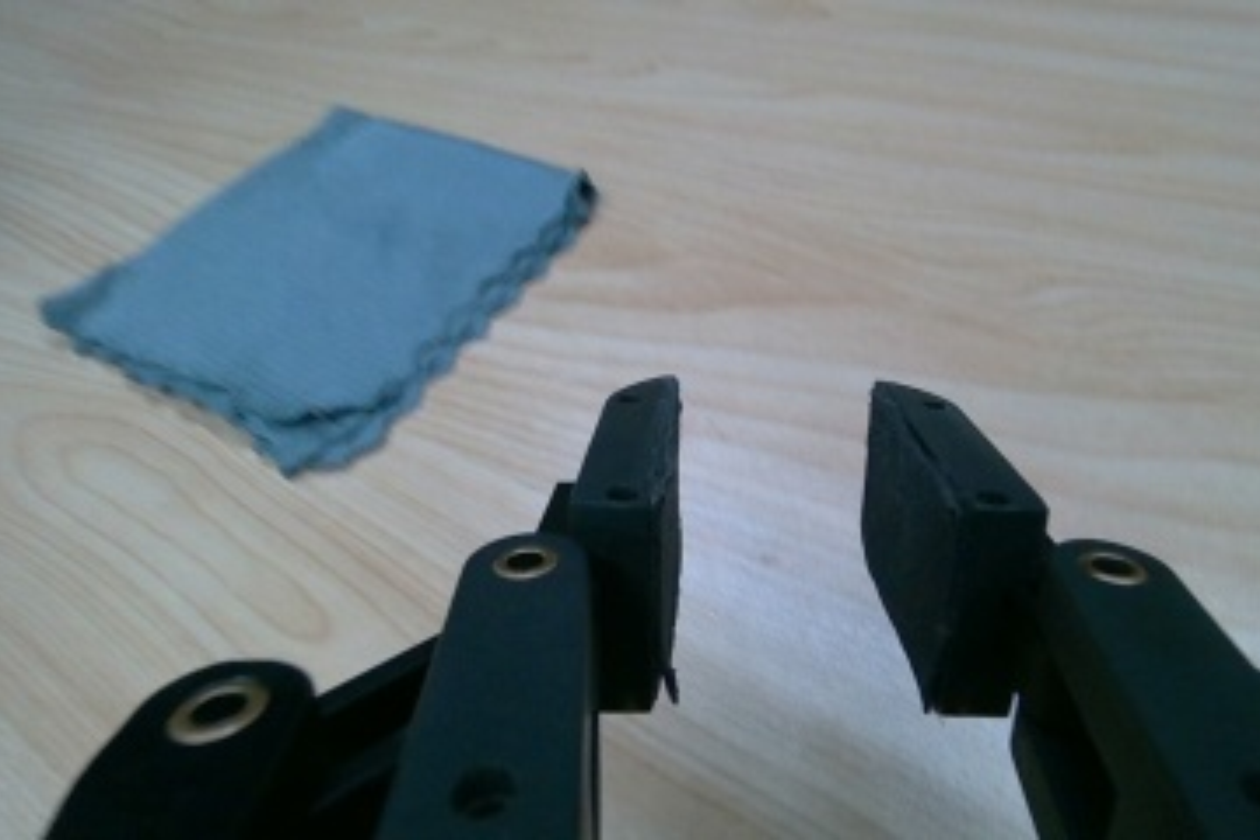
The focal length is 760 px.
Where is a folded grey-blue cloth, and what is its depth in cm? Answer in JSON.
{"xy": [323, 278], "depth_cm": 22.6}
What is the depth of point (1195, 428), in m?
0.162
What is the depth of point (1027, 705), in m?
0.073
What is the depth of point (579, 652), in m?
0.060
